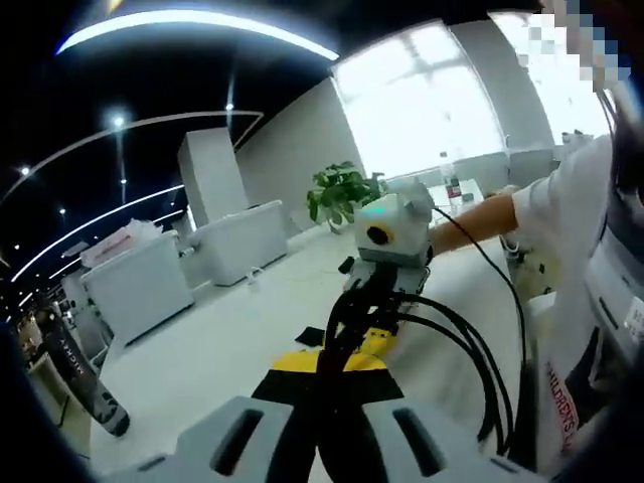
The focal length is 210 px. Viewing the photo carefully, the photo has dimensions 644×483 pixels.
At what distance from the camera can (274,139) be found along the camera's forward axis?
336.3 centimetres

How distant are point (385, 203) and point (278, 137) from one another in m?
3.712

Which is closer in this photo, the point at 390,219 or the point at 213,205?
the point at 390,219

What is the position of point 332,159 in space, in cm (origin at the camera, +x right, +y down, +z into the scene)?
(5.0, -120.1, 281.4)

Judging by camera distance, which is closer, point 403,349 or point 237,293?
point 403,349

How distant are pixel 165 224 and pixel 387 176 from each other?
521.9 cm

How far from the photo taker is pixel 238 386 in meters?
0.223

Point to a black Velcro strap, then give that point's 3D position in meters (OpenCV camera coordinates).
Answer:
(310, 336), at (-0.029, 0.141, 0.305)

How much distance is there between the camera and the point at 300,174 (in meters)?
3.279

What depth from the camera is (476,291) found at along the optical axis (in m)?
0.253

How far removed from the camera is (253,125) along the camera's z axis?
3423 mm

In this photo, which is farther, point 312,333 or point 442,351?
point 312,333

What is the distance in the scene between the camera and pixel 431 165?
2096 mm

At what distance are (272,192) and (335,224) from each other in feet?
10.090

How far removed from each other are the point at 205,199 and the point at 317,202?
2288mm

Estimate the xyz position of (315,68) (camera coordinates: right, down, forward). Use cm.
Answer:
(-19.4, -251.6, 225.4)

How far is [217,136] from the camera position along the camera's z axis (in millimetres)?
2701

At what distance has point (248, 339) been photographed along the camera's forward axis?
13.45 inches
